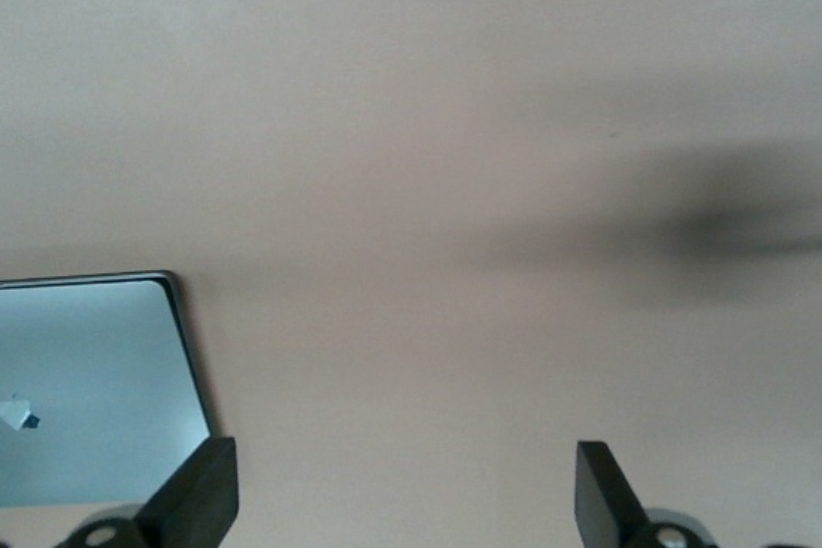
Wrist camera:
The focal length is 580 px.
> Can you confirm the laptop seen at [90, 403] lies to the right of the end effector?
no
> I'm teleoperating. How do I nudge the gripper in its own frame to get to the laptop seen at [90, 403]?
left 11.0 inches; down 4.2 inches; forward 11.6 inches
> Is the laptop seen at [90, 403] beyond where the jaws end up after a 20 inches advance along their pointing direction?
no
